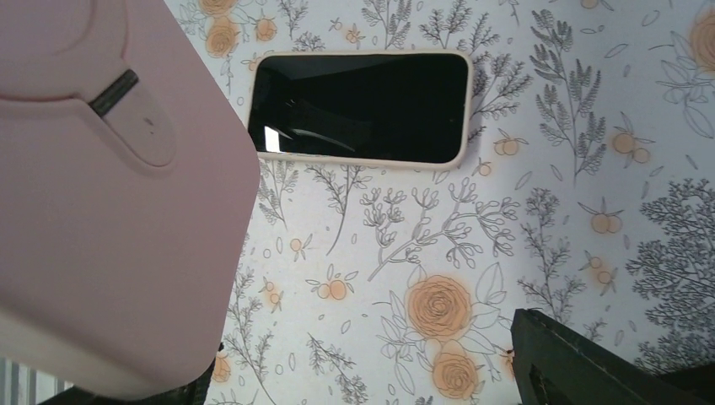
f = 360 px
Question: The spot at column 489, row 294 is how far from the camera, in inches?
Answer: Roughly 8.5 in from the viewpoint.

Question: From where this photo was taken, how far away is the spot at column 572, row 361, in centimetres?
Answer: 7.0 cm.

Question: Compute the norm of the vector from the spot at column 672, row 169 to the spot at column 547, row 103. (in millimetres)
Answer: Best guess: 75 mm.

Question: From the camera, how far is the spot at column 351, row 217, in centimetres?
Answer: 24.2 cm from the camera.

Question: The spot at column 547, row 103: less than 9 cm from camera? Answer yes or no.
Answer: no

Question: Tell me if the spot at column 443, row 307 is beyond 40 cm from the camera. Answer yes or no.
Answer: no

